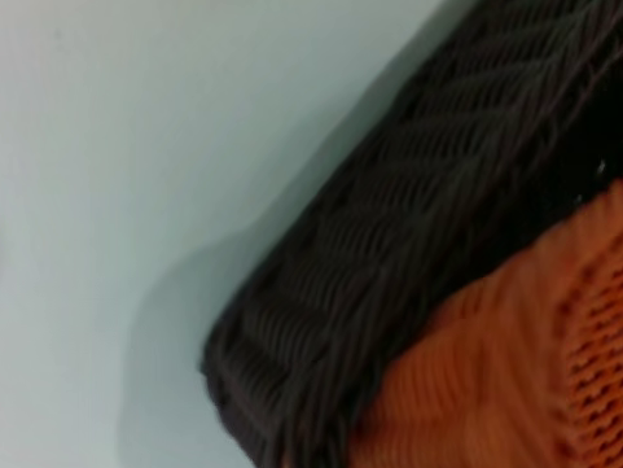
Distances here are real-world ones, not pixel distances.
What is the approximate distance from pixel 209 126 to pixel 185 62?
2.2 cm

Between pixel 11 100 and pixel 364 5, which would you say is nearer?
pixel 11 100

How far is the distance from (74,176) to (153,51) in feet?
0.151

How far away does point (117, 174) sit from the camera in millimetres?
247

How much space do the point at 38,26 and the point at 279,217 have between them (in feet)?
0.363

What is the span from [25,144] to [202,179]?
0.062 m

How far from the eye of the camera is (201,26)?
0.841 feet

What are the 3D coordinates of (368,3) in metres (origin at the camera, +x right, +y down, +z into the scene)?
(0.021, -0.086, 0.298)

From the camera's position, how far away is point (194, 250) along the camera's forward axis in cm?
27.5

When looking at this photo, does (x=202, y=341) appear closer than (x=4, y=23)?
No

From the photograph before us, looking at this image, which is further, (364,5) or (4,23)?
(364,5)

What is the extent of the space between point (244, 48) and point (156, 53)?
3.5cm

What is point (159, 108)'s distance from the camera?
0.826 feet

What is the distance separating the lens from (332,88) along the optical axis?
0.979 feet

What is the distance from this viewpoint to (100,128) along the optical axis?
239 millimetres

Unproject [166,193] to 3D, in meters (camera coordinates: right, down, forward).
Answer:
(-0.048, -0.013, 0.261)

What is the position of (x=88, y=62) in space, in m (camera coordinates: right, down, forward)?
(-0.065, -0.050, 0.232)

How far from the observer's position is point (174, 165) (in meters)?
0.260

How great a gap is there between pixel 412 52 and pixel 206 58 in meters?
0.093

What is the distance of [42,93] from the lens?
0.738 ft

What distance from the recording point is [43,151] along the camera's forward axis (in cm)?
22.9
